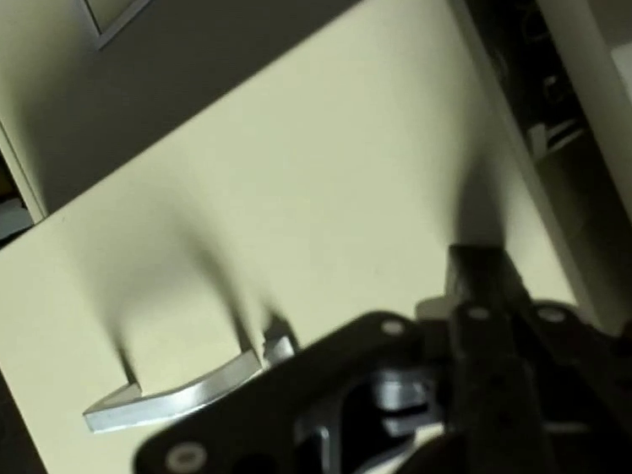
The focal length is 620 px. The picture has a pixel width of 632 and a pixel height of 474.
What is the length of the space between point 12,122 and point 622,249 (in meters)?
0.385

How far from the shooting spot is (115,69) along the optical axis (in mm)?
343

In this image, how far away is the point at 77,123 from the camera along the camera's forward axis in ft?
1.238

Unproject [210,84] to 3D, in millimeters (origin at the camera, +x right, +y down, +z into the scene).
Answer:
(-50, -73, 299)

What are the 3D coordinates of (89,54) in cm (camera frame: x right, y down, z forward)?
(-12.7, -10.3, 35.6)

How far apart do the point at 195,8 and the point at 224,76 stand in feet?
0.119

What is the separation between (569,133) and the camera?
200 mm

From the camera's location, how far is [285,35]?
0.267 m

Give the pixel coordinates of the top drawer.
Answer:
[317, 179]

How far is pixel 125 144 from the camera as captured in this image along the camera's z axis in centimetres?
35.1

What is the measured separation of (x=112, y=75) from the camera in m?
0.346

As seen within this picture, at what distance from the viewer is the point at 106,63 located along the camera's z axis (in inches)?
13.69

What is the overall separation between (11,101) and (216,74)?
197mm

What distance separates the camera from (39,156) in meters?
0.413

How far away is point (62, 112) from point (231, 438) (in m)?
0.339
